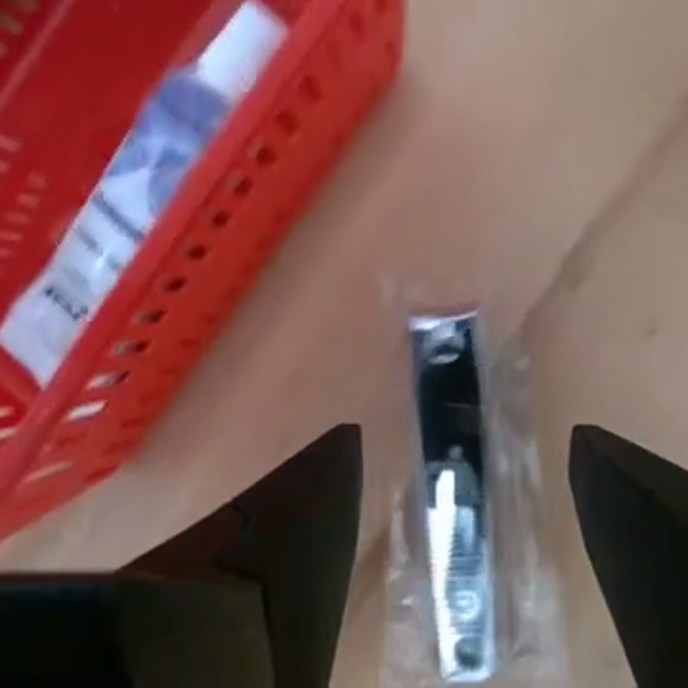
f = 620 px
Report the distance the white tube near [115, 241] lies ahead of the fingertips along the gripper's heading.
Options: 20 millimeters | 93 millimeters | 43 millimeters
43 millimeters
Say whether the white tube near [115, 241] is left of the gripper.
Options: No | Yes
Yes
